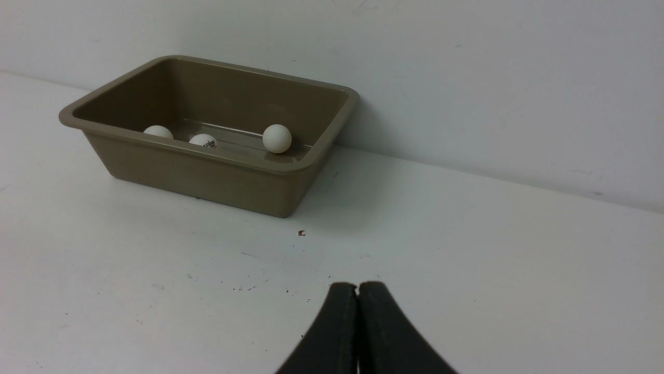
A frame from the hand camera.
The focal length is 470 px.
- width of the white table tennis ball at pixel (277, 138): 0.040 m
